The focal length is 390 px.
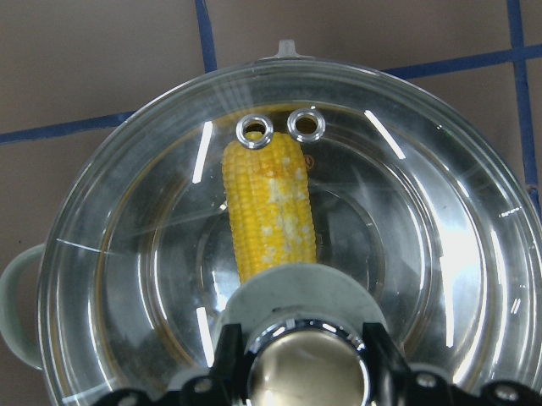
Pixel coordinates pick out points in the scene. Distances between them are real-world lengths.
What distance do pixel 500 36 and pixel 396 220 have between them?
0.595ft

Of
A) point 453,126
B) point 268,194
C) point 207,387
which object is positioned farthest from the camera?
point 268,194

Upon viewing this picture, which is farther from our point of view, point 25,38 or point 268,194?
point 25,38

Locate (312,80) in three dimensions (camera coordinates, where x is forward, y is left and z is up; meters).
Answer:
(0.187, -0.018, 0.057)

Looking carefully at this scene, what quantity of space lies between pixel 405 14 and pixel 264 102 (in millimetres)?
178

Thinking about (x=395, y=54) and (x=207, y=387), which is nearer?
(x=207, y=387)

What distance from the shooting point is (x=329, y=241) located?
27.5 centimetres

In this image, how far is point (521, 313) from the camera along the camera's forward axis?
191 millimetres

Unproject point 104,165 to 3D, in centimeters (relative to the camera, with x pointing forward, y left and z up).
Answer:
(18.5, 8.1, 1.7)

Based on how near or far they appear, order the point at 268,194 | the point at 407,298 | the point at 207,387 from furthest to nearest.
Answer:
the point at 407,298
the point at 268,194
the point at 207,387

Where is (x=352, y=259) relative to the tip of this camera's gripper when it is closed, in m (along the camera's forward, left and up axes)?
(0.114, -0.043, 0.019)

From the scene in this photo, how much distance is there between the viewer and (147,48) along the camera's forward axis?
0.31m

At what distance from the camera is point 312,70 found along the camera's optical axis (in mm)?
184

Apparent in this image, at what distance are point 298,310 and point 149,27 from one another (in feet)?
0.88

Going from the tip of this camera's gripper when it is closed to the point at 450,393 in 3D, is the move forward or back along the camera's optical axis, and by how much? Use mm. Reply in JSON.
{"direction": "back", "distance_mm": 53}

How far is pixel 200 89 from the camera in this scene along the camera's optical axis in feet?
0.61

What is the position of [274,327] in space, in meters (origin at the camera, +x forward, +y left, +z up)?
(0.131, 0.000, -0.043)

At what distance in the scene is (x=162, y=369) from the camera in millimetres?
226

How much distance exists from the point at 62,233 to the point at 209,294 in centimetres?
10.2

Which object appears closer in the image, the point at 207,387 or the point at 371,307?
the point at 207,387

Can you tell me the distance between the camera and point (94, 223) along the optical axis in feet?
0.64

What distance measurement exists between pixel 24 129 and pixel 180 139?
0.20 meters

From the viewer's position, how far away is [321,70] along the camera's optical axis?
183 millimetres

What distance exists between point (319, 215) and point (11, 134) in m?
0.26

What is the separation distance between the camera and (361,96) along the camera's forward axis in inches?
7.38

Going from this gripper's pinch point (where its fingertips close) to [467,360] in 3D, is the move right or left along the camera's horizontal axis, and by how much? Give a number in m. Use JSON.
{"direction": "right", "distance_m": 0.092}

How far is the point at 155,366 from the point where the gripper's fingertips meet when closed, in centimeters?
10.8
